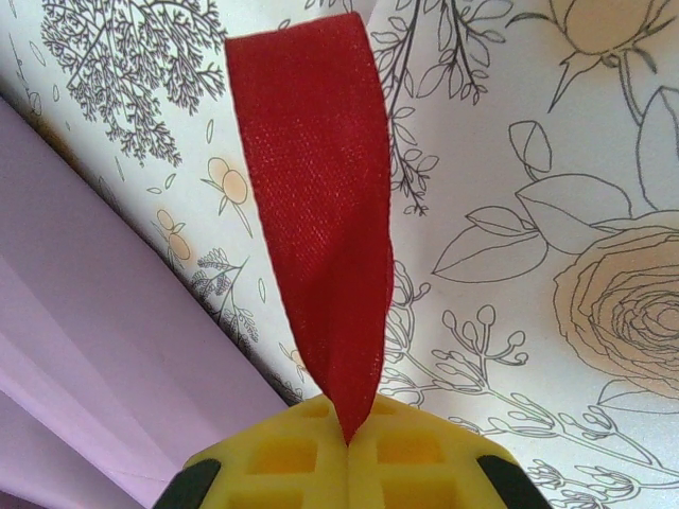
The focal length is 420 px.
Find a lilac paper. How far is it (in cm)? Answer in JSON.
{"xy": [114, 357], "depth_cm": 13.0}
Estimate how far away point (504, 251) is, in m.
0.084
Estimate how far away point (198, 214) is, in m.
0.133
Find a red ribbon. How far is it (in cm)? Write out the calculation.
Location: (305, 80)
Opposite edges: (267, 245), (388, 218)
Size in pixels = sqrt((388 - 267)**2 + (245 - 218)**2) = 124 px
Real size ~ 1.8 cm
Depth = focal length * real size / size in pixels = 420 * 1.8 / 124 = 6.1 cm
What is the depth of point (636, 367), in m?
0.082
